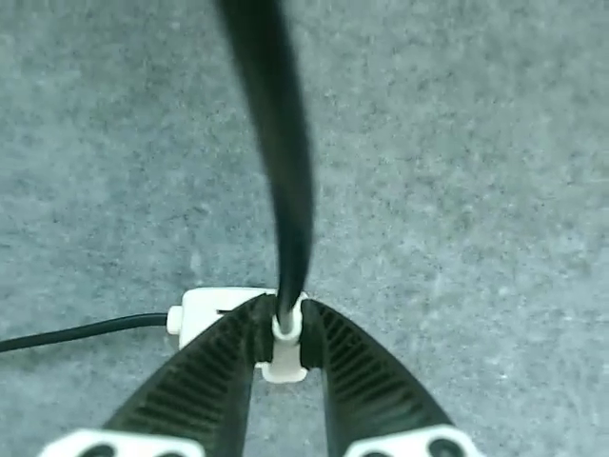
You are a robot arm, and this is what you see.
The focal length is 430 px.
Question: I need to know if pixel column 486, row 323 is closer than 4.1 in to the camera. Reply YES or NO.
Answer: NO

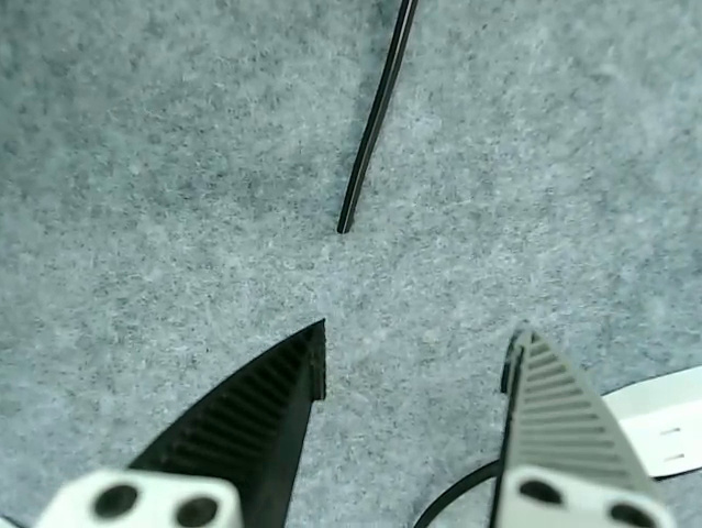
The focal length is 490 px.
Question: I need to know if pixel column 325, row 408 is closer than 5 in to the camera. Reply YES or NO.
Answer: NO

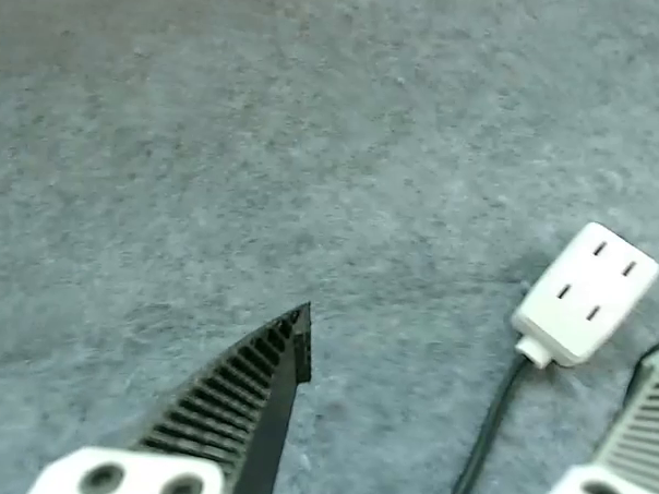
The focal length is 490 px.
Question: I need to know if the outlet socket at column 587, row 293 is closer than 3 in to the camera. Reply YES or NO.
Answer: NO

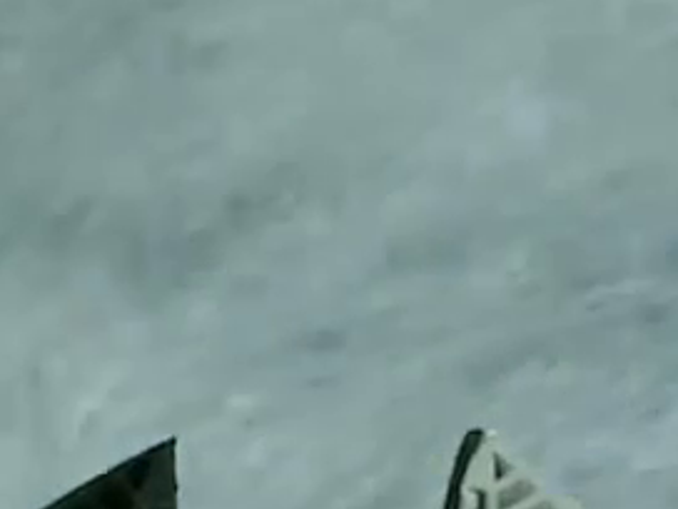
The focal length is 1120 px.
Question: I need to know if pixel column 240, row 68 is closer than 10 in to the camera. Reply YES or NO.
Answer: YES

